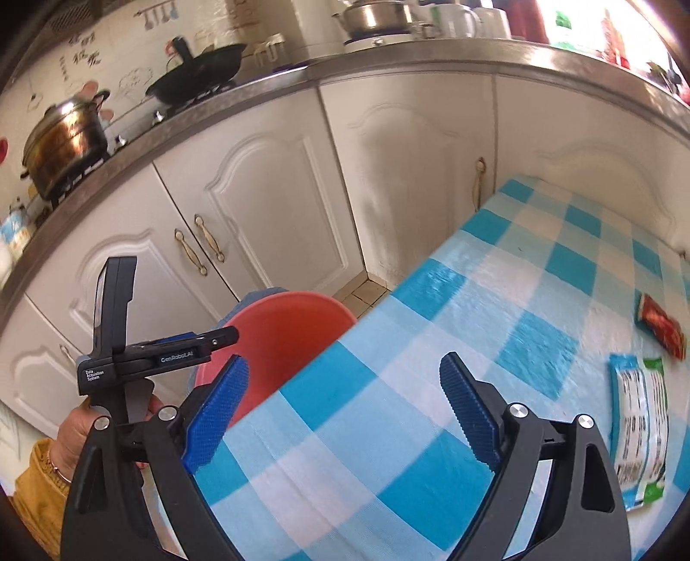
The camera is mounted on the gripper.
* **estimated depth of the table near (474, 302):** 194 millimetres
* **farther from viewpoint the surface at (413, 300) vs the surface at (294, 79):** the surface at (294, 79)
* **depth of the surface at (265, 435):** 153 millimetres
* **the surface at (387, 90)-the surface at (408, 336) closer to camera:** the surface at (408, 336)
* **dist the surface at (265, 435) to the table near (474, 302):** 183 millimetres
